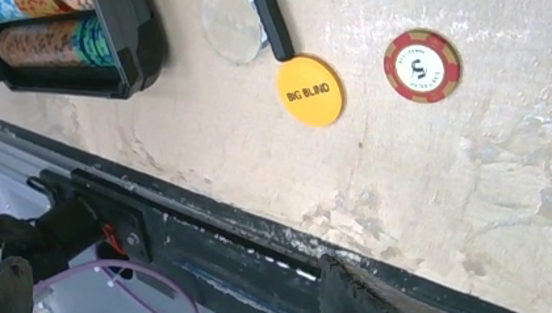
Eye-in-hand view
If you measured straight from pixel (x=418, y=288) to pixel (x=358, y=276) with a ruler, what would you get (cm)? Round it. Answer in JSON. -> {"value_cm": 29}
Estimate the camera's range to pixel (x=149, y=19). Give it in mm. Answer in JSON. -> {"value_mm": 411}
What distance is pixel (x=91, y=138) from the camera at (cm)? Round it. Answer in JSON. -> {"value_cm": 59}
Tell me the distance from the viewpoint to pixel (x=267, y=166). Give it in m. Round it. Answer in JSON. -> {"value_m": 0.43}
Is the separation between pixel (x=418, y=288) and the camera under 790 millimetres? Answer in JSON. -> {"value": true}
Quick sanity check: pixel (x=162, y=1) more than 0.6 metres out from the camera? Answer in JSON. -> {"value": false}
